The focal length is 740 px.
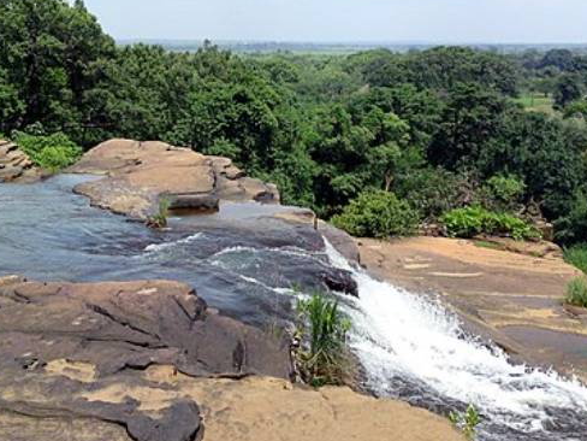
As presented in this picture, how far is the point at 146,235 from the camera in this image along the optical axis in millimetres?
11041

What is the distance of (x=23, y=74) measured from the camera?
20562mm

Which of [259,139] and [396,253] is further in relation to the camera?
[259,139]

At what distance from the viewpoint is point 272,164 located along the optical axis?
24273 mm

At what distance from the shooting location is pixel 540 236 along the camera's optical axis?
2654 cm

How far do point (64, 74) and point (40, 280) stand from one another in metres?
14.1

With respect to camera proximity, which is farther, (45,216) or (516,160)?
(516,160)

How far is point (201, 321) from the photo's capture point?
7207mm

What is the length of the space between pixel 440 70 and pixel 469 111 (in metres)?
30.3

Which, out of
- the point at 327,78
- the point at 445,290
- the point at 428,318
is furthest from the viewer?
the point at 327,78

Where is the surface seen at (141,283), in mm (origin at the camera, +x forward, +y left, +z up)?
(7602, 1546, -642)

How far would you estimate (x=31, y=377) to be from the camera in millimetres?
5621

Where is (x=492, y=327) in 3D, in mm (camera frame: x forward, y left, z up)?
(11996, -3267, -1747)

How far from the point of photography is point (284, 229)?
11743 mm

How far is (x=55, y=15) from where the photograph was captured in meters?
20.2

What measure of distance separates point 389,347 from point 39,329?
4.13 m

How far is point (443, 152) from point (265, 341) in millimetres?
26269

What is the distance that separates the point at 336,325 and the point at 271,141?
16545mm

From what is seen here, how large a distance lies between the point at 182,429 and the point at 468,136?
28.1 m

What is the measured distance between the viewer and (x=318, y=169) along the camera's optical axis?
1050 inches

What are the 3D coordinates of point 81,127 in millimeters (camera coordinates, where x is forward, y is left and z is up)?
(21595, 6138, 2704)

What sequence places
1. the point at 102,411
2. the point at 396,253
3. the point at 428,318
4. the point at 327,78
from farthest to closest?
1. the point at 327,78
2. the point at 396,253
3. the point at 428,318
4. the point at 102,411

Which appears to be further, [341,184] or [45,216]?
[341,184]
